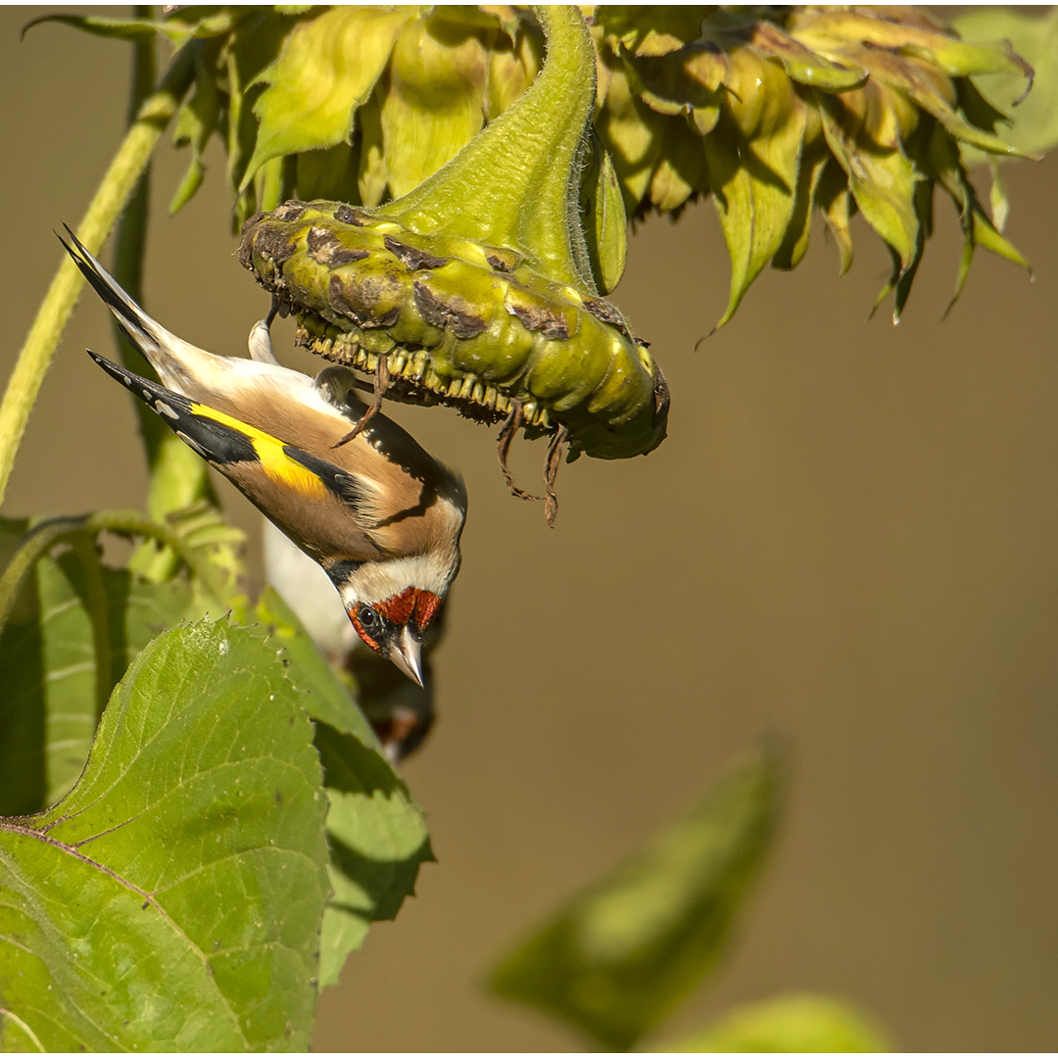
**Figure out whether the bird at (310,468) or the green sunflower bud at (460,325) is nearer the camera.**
green sunflower bud

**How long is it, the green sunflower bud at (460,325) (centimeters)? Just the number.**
9.2

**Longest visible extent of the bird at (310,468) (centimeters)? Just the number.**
12.5

